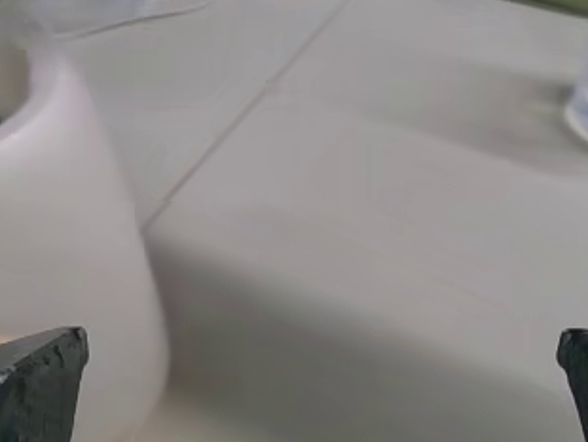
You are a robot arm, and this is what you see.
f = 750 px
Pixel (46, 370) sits 8.2 centimetres from the camera.
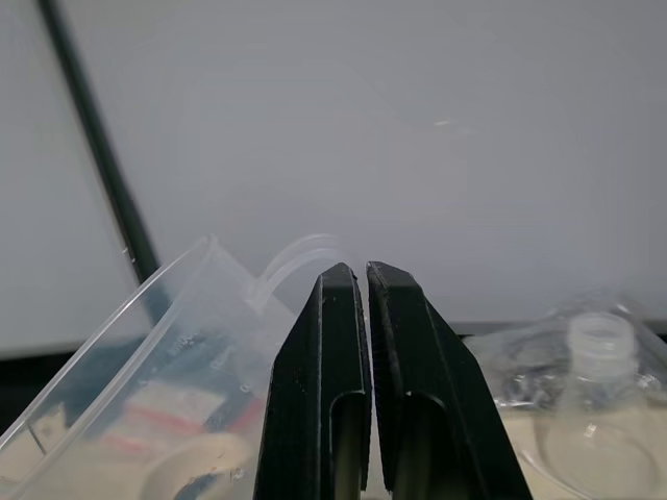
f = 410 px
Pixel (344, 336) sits 6.6 centimetres from the camera.
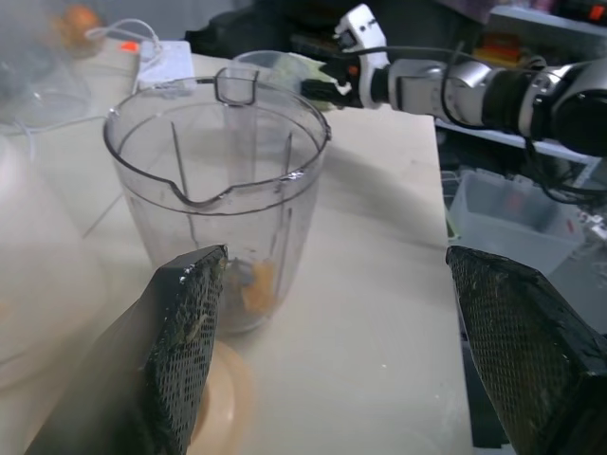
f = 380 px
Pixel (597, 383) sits 5.3 centimetres from the camera.
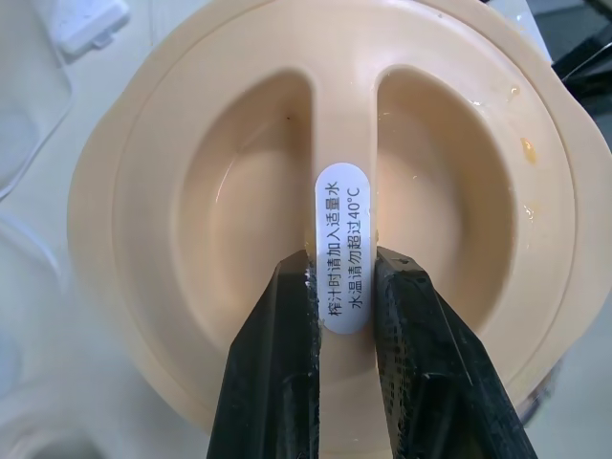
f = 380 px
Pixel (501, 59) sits 10.0 centimetres from the camera.
